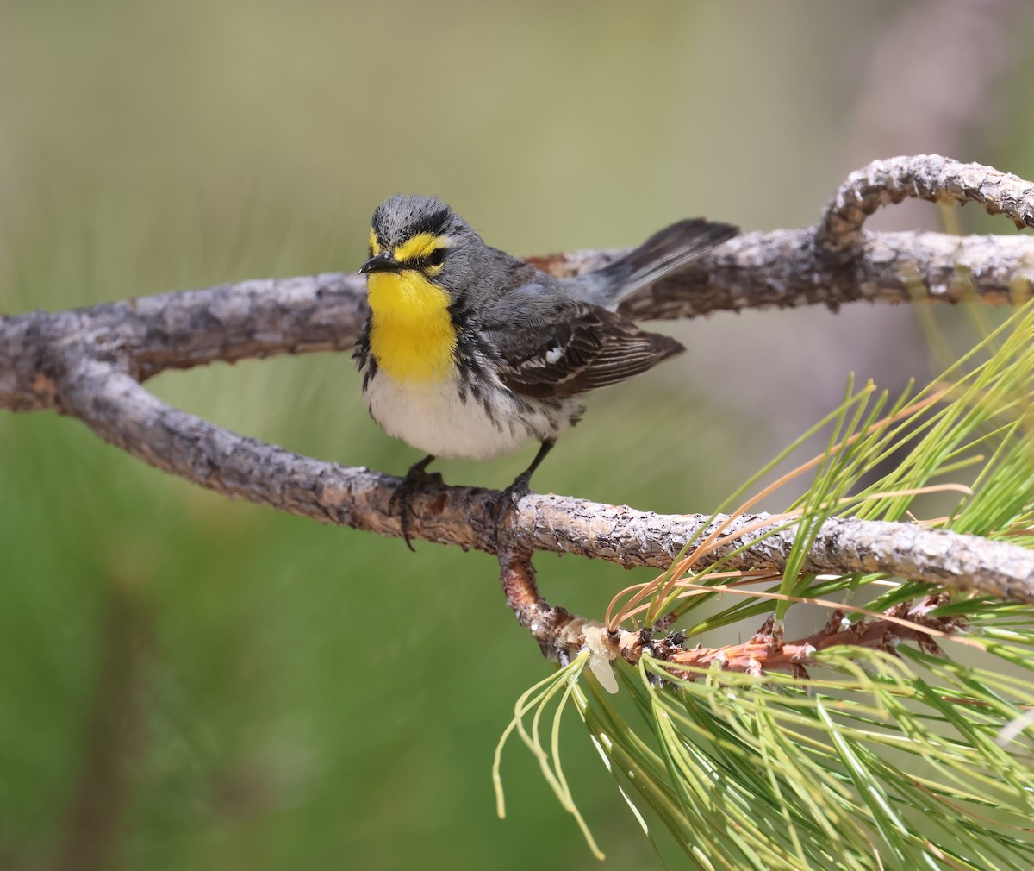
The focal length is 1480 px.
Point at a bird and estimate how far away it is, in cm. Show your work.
Location: (496, 337)
Opposite edges: (363, 374), (735, 232)
Span in pixels = sqrt((735 - 363)^2 + (374 - 232)^2) = 398 px
True span: about 7.8 cm
Depth = focal length * true span / span in pixels = 1480 * 7.8 / 398 = 29.0 cm
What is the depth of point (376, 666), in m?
0.26
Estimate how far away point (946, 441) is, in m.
0.19
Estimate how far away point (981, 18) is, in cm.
41.4
